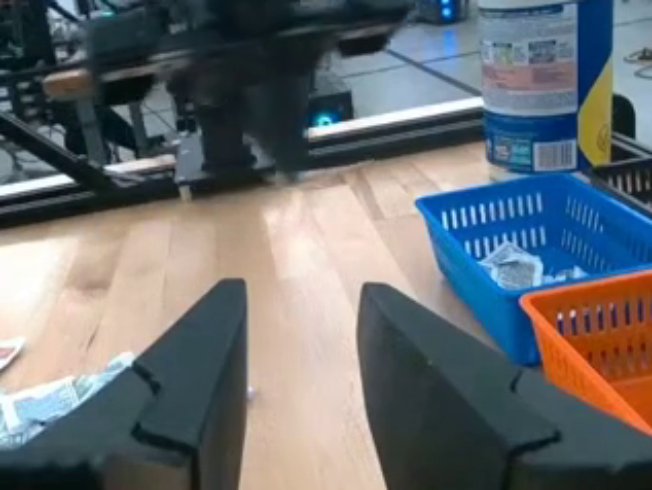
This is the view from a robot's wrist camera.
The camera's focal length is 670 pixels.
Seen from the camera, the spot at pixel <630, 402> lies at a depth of 38 centimeters.
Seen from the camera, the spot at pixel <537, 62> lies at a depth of 56 centimeters.
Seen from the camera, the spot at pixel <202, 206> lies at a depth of 71 centimeters.
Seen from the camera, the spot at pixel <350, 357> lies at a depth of 44 centimeters.
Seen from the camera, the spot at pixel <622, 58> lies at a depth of 363 centimeters.
